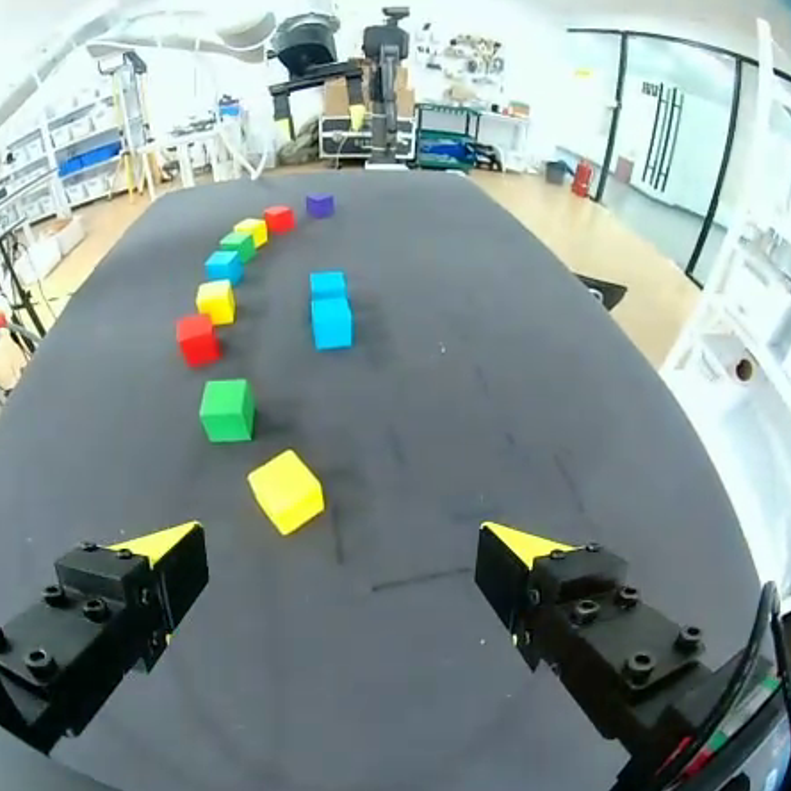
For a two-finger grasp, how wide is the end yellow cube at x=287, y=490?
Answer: 3.3 centimeters
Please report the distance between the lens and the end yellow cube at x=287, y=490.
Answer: 19.0 centimeters
